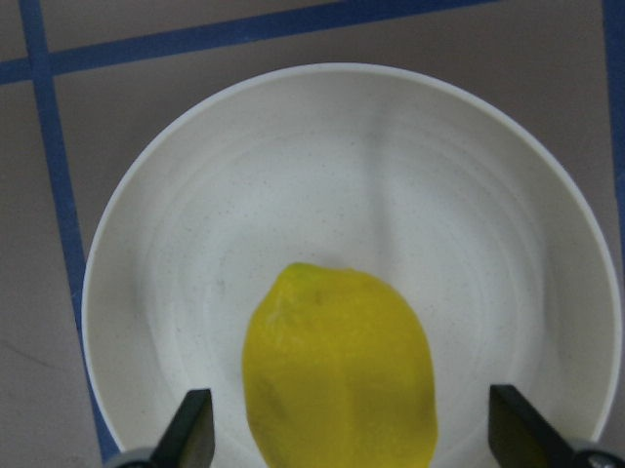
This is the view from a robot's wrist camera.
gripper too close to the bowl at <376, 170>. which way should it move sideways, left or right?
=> Left.
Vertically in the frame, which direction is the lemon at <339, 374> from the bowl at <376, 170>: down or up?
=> Down.
